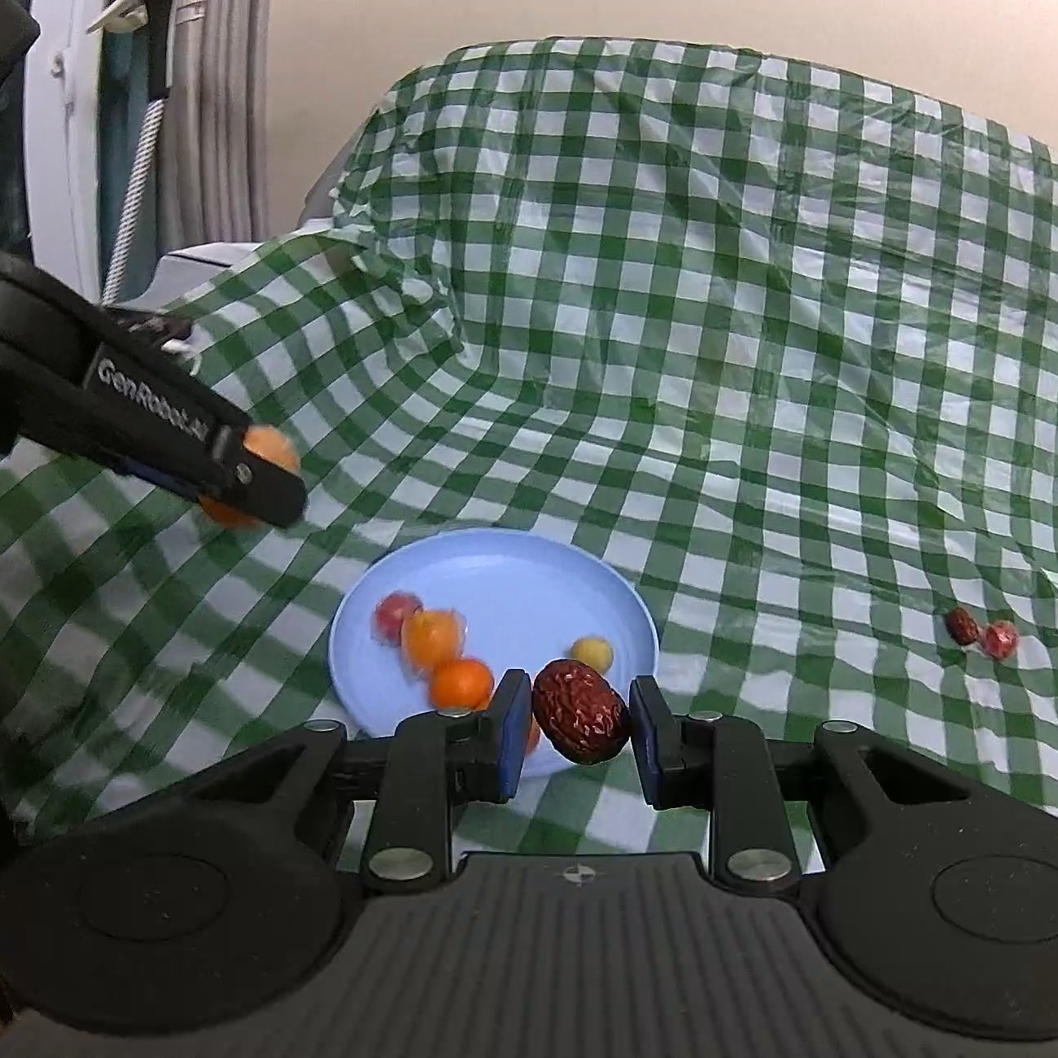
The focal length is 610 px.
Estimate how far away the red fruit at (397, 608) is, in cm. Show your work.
Real size ~ 3.5 cm
Edges: (379, 638), (408, 592)
Size in pixels = sqrt((408 - 379)**2 + (638 - 592)**2) = 54 px
Distance = focal length * real size / size in pixels = 610 * 3.5 / 54 = 39.5 cm
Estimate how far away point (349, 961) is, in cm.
4.1
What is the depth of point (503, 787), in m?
0.093
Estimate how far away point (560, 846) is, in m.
0.283
